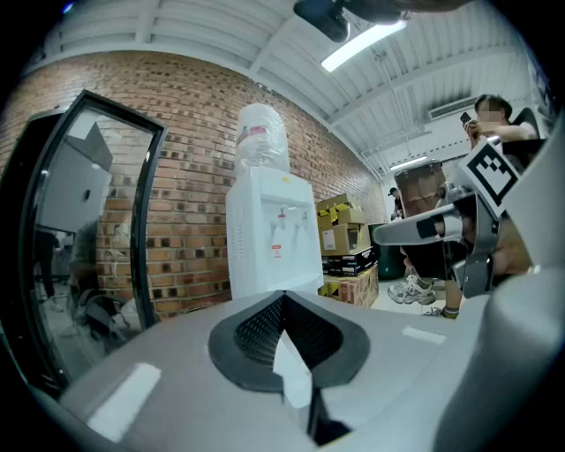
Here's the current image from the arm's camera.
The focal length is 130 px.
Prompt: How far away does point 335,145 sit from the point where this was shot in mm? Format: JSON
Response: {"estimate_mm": 2004}

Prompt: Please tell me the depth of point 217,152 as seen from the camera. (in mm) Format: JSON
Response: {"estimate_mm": 732}

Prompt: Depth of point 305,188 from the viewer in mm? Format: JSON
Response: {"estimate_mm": 529}

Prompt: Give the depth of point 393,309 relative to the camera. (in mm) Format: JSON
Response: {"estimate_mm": 712}

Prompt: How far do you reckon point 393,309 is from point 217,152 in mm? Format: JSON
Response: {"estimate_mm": 1636}

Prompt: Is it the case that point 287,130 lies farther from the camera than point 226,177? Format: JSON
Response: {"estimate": true}

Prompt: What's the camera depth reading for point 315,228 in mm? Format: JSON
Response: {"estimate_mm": 533}

